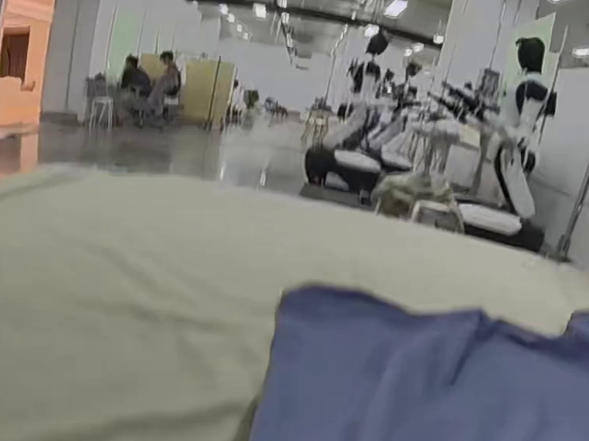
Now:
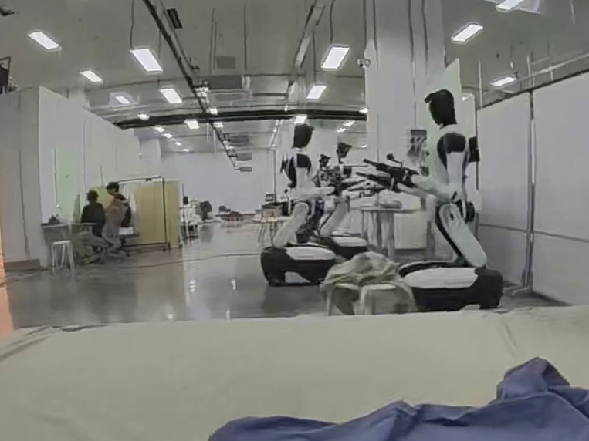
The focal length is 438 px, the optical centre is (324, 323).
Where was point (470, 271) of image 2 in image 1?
[515, 219]
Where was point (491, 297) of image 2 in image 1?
[528, 253]
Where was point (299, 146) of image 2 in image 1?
[372, 54]
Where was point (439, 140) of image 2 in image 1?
[520, 84]
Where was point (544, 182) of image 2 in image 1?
out of view
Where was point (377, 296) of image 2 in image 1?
[427, 215]
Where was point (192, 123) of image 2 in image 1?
[260, 10]
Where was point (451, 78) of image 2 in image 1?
[543, 30]
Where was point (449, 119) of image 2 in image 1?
[535, 67]
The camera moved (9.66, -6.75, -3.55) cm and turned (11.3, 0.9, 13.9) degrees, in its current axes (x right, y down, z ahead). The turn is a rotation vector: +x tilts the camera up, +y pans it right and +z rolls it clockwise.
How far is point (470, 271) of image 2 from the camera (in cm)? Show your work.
In image 1: (515, 219)
Lens distortion: too large to triangulate
Estimated depth ~ 277.2 cm
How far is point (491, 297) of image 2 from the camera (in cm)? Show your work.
In image 1: (528, 253)
Lens distortion: too large to triangulate
Estimated depth ~ 276.5 cm
